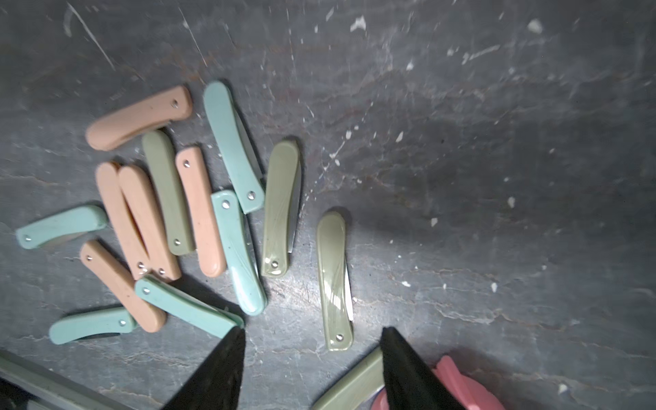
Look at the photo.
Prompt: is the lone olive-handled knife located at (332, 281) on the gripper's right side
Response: Yes.

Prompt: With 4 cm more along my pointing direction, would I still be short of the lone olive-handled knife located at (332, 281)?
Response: Yes.

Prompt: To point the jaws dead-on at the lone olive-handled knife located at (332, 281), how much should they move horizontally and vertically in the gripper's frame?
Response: 1.2 cm right and 4.3 cm down.

